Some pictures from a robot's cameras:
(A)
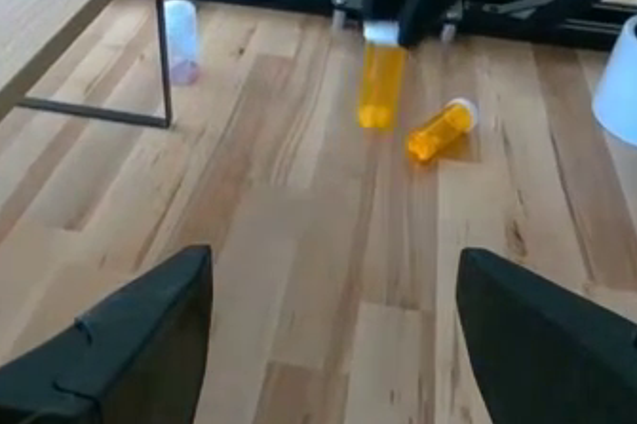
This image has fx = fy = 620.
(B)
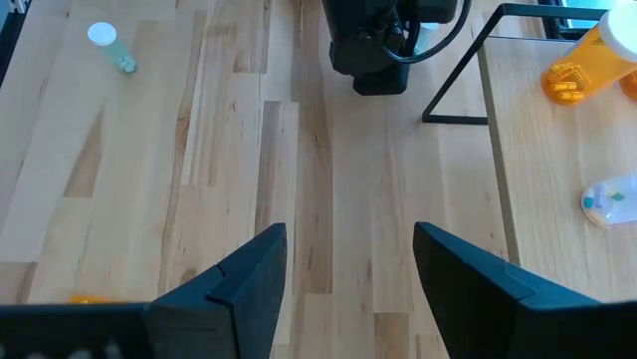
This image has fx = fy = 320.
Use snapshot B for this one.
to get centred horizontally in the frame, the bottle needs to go left.
